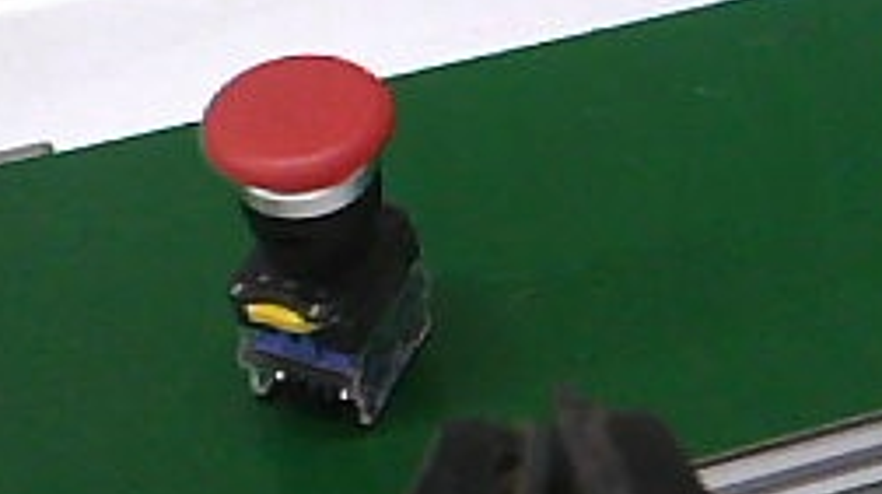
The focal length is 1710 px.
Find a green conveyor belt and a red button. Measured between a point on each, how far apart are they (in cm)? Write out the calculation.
Green conveyor belt: pixel (796, 211), depth ≈ 41.2 cm
Red button: pixel (299, 124), depth ≈ 32.4 cm
Offset in the image plane ≈ 10.9 cm
Depth offset = 41.2 − 32.4 = 8.8 cm
Straight-line distance = √(offset in the image plane² + depth offset²) = √(10.9² + 8.8²) = 14.0 cm
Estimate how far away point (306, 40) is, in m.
0.59
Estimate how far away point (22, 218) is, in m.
0.43
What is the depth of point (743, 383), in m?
0.37
